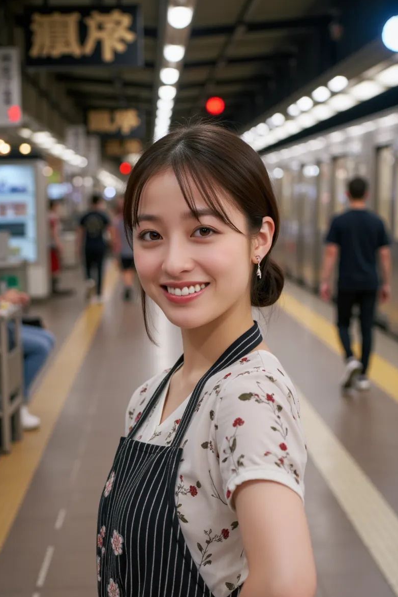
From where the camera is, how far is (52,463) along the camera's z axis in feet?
16.0

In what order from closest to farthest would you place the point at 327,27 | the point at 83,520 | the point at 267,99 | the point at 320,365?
the point at 83,520
the point at 320,365
the point at 327,27
the point at 267,99

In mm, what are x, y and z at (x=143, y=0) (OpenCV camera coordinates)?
(-648, -3443, 9463)

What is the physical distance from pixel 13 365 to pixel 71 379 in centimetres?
206

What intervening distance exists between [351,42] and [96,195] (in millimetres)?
4962

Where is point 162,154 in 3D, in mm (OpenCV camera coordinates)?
(-50, -200, 1136)

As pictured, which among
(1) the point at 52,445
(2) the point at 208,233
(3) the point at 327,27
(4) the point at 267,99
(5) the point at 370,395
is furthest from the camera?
(4) the point at 267,99

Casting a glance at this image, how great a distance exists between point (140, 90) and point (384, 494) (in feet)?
43.9

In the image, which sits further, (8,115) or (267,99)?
(267,99)

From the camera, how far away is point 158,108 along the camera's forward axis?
50.1 feet

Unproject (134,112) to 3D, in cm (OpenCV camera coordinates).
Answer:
(-118, -340, 1490)

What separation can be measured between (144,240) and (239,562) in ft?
1.51

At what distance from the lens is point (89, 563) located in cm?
346

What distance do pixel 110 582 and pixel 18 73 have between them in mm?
7950

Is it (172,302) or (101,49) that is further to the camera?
(101,49)

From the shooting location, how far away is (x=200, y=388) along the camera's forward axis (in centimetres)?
111

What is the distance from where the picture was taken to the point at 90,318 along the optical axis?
11293 mm

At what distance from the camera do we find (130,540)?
109 cm

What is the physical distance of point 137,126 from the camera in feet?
49.5

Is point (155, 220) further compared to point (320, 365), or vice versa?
point (320, 365)

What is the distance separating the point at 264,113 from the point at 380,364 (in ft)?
26.3

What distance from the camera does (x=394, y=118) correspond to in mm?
9418

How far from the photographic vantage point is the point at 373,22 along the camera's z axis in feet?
29.1
